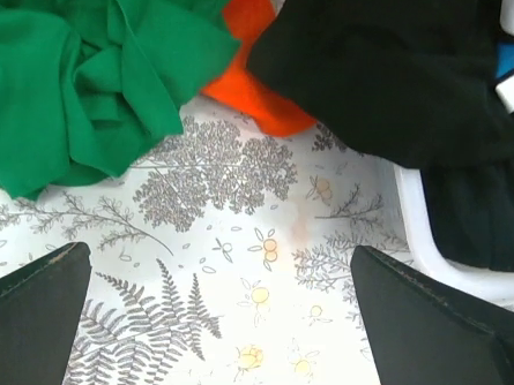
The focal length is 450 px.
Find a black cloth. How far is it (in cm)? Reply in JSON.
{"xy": [378, 44], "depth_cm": 23.5}
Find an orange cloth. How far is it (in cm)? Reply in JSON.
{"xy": [250, 12], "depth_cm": 33.3}
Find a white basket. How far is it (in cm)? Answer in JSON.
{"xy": [407, 211], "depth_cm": 24.1}
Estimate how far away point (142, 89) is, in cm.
27.6
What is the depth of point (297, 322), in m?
0.328
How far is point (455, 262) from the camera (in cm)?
25.0
